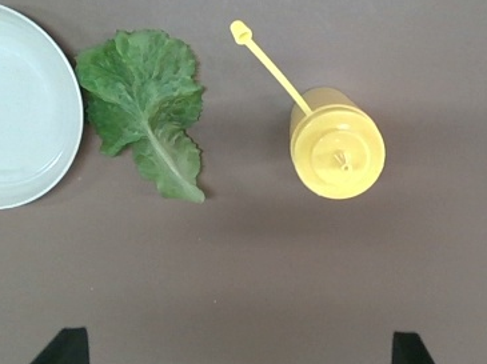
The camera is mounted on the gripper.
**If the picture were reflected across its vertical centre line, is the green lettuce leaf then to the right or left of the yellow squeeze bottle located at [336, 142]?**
right

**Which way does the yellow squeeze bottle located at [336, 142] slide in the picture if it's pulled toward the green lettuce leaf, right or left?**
left

